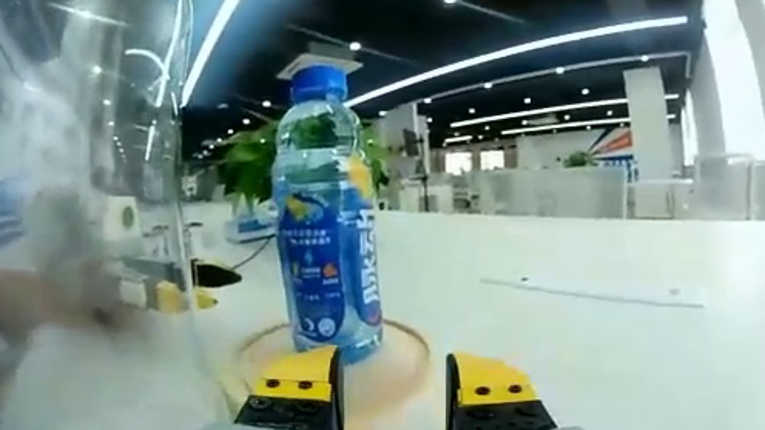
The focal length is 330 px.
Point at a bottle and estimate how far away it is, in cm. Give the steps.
Position in the image: (329, 222)
Edge pixels: (277, 208), (374, 201)
Apparent size = sqrt((374 - 277)^2 + (208 - 201)^2) = 97 px
Actual size ≈ 6.4 cm
Depth = focal length * actual size / apparent size = 330 * 6.4 / 97 = 21.8 cm
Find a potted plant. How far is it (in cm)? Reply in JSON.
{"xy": [247, 168], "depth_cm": 60.0}
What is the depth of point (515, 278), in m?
0.402
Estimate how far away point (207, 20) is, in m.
2.550
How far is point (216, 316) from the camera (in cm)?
31.4
